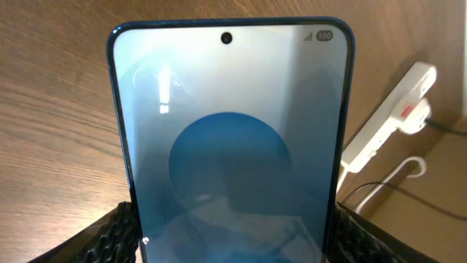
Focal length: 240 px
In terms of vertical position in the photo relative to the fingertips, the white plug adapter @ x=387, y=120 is further up.
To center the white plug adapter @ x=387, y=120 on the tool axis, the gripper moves 24.7 centimetres right and 7.8 centimetres down.
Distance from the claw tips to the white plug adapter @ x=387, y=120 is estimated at 38.1 centimetres.
